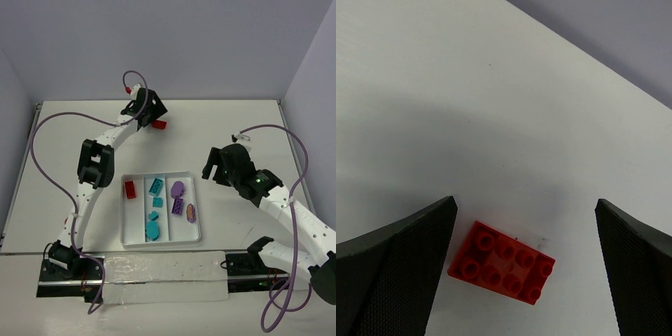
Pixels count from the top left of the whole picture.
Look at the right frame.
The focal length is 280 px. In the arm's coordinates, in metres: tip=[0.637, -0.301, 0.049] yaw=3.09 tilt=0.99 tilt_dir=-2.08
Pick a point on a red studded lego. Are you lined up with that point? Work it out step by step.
Red studded lego: at (502, 263)
Going straight down, the gripper lands at: (501, 196)
Offset right in the image ≈ -0.007 m
Offset up in the image ≈ -0.036 m
Image right, in the arm's axes = (cos(yaw), sin(yaw)) = (cos(3.09), sin(3.09)) = (-0.999, 0.052)
Image up, in the arm's axes = (-sin(yaw), cos(yaw)) = (-0.052, -0.999)
Move = offset right · image right + offset up · image up = -0.007 · (-0.999, 0.052) + (-0.036) · (-0.052, -0.999) = (0.009, 0.036) m
Goal = tip + move = (0.637, -0.301) + (0.009, 0.036) = (0.646, -0.265) m
Length of the move = √(0.009² + 0.036²) = 0.037 m
Lined up (within 0.02 m)? 0.037 ≥ 0.02, so no
